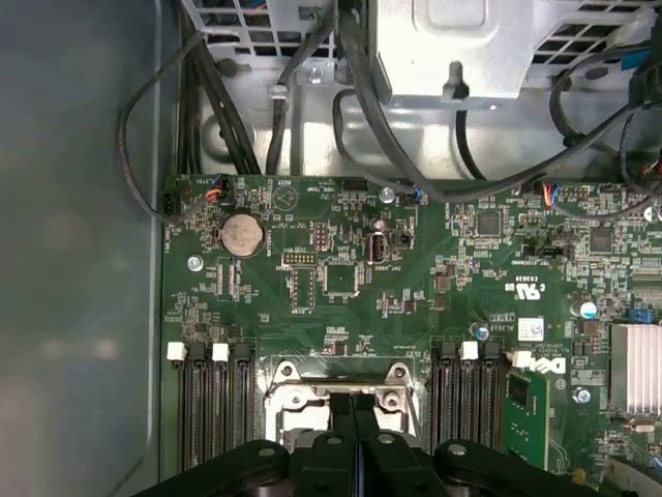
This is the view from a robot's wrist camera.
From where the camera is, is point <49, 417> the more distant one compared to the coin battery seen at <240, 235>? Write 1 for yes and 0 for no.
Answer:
0
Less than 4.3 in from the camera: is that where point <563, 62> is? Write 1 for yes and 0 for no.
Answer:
0
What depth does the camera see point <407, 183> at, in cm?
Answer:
~20.4 cm
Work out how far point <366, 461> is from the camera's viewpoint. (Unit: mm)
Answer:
~110 mm
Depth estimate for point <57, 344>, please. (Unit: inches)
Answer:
~5.0 in
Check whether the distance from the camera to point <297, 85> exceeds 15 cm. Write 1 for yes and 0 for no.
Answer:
1
